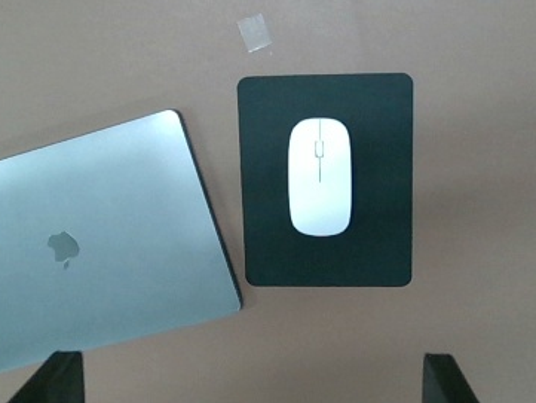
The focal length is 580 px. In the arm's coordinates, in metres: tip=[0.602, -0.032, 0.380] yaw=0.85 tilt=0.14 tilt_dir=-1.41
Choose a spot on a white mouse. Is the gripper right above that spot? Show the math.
White mouse: pixel (318, 158)
Going straight down, the gripper lands at: (317, 135)
Error right in the image ~ 0.001 m
Error up in the image ~ -0.021 m
Image right, in the arm's axes = (cos(yaw), sin(yaw)) = (cos(0.85), sin(0.85)) = (0.660, 0.751)
Image up, in the arm's axes = (-sin(yaw), cos(yaw)) = (-0.751, 0.660)
Move = error right * image right + error up * image up = 0.001 * (0.660, 0.751) + (-0.021) * (-0.751, 0.660) = (0.016, -0.013) m
Goal = tip + move = (0.602, -0.032) + (0.016, -0.013) = (0.618, -0.045) m
Length of the move = sqrt(0.016**2 + (-0.013)**2) = 0.021 m
Lined up (within 0.02 m)? 0.021 >= 0.02, so no
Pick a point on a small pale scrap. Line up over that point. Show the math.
Small pale scrap: pixel (254, 31)
Going straight down, the gripper lands at: (317, 135)
Error right in the image ~ -0.057 m
Error up in the image ~ 0.095 m
Image right, in the arm's axes = (cos(yaw), sin(yaw)) = (cos(0.85), sin(0.85)) = (0.660, 0.751)
Image up, in the arm's axes = (-sin(yaw), cos(yaw)) = (-0.751, 0.660)
Move = error right * image right + error up * image up = -0.057 * (0.660, 0.751) + 0.095 * (-0.751, 0.660) = (-0.109, 0.020) m
Goal = tip + move = (0.602, -0.032) + (-0.109, 0.020) = (0.493, -0.012) m
Length of the move = sqrt((-0.109)**2 + 0.020**2) = 0.111 m
Lined up to begin with (within 0.02 m)? 0.111 >= 0.02, so no
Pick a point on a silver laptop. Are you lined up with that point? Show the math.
Silver laptop: pixel (80, 243)
Going straight down, the gripper lands at: (317, 135)
Error right in the image ~ -0.233 m
Error up in the image ~ -0.106 m
Image right, in the arm's axes = (cos(yaw), sin(yaw)) = (cos(0.85), sin(0.85)) = (0.660, 0.751)
Image up, in the arm's axes = (-sin(yaw), cos(yaw)) = (-0.751, 0.660)
Move = error right * image right + error up * image up = -0.233 * (0.660, 0.751) + (-0.106) * (-0.751, 0.660) = (-0.074, -0.245) m
Goal = tip + move = (0.602, -0.032) + (-0.074, -0.245) = (0.528, -0.277) m
Length of the move = sqrt((-0.074)**2 + (-0.245)**2) = 0.256 m
Lined up (within 0.02 m)? 0.256 >= 0.02, so no
